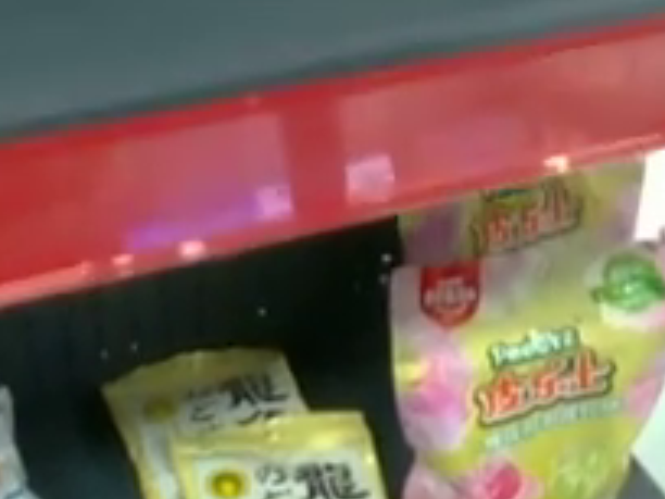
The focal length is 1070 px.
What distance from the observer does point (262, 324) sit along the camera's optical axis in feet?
2.566

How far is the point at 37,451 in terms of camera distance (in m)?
0.708

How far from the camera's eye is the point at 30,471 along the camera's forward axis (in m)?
0.696

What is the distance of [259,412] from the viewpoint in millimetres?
720

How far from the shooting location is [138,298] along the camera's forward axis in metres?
0.722

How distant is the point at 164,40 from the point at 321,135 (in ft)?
0.175

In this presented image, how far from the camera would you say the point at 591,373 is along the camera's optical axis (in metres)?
0.612

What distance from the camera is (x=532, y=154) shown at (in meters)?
0.335

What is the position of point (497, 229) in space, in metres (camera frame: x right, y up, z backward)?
(0.103, 0.010, -0.719)

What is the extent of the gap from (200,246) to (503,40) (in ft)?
0.353

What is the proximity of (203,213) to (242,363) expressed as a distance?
474mm

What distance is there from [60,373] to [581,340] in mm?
348

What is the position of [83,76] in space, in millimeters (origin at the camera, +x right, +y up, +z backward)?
(-69, 47, -299)

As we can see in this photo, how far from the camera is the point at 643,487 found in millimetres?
723

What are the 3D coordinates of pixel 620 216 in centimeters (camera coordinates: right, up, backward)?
(18.6, 1.9, -73.6)

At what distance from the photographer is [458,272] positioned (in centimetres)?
59.5

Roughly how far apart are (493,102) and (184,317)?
456 millimetres

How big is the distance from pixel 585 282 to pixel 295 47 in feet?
1.098
